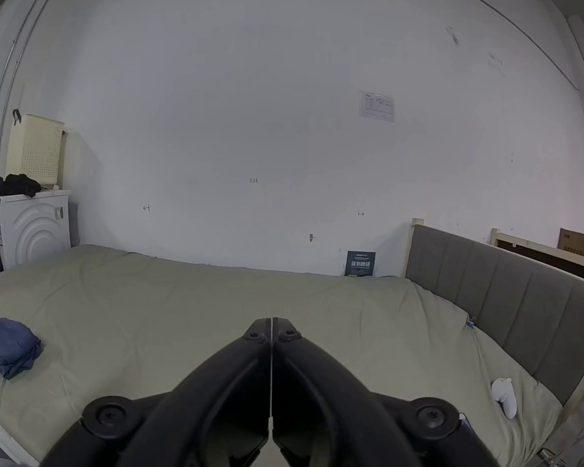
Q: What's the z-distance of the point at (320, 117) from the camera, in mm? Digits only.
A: 1175
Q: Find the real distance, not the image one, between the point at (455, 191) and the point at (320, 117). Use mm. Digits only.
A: 1007
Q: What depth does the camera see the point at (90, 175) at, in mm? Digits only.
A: 1127
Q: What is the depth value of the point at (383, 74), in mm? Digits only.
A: 1142
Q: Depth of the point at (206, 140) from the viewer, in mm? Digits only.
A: 1158
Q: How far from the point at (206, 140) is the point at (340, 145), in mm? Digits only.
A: 746
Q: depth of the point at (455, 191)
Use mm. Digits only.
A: 1297
